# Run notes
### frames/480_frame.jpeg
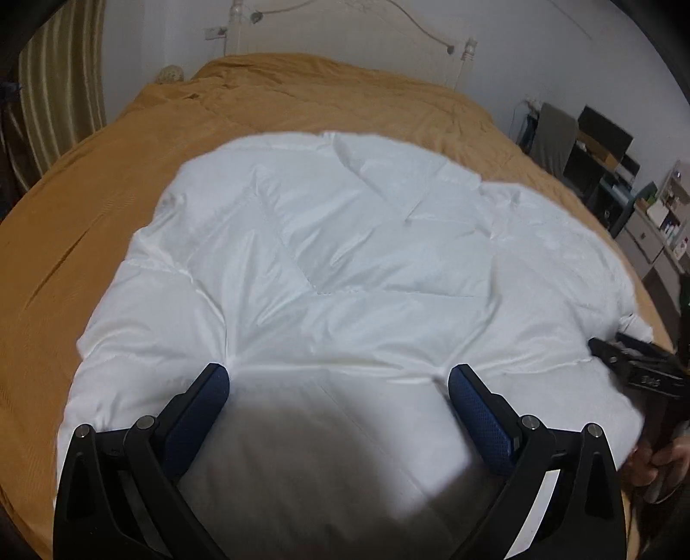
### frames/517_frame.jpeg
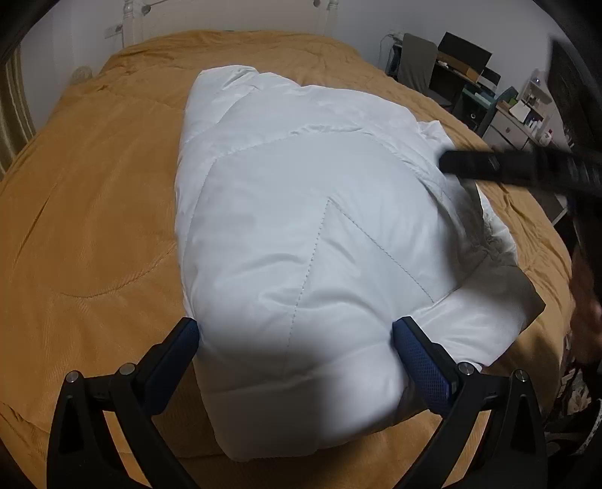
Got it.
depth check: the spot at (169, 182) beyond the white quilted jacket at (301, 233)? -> yes
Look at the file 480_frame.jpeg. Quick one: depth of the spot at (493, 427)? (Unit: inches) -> About 2.7 inches from the camera.
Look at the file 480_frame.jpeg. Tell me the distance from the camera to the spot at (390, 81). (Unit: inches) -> It's about 41.3 inches away.
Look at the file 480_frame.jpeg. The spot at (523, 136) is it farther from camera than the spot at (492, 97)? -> yes
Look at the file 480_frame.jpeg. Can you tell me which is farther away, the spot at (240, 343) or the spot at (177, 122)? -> The spot at (177, 122), by depth.
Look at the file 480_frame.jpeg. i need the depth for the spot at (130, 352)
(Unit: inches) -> It's 4.0 inches away.
